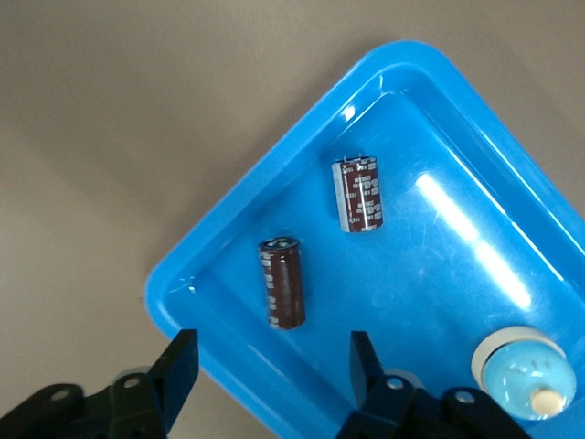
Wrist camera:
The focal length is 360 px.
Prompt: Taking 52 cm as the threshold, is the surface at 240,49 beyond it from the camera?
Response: No

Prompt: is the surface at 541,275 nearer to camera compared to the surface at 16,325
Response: Yes

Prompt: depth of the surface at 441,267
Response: 26.0 cm

